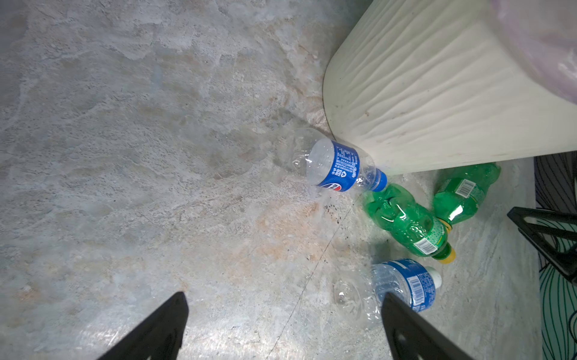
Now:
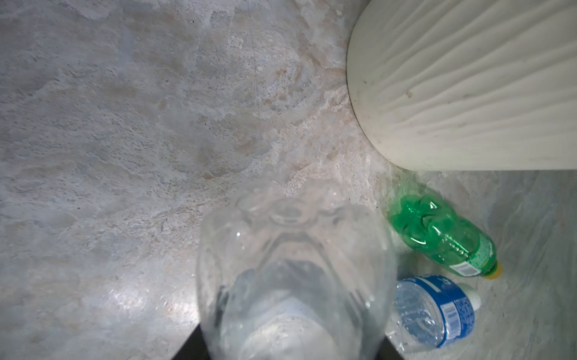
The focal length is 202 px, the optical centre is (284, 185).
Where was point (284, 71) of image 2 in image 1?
[275, 98]
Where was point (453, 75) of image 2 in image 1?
[391, 100]
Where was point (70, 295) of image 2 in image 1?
[104, 273]
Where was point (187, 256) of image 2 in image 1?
[200, 242]
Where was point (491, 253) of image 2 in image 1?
[443, 232]
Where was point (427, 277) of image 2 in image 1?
[397, 260]
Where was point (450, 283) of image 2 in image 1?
[415, 263]
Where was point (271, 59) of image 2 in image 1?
[265, 89]
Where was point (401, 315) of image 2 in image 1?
[378, 293]
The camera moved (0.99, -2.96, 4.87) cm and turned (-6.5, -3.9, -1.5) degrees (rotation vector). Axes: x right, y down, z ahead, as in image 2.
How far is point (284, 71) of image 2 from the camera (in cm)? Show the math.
Same point in image 1: (275, 98)
Lens distortion: small, but non-square pixels can throw off triangulation
Depth ~ 21.3 cm
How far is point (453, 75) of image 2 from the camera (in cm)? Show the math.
Same point in image 1: (391, 100)
Lens distortion: small, but non-square pixels can throw off triangulation
Depth ~ 13.8 cm
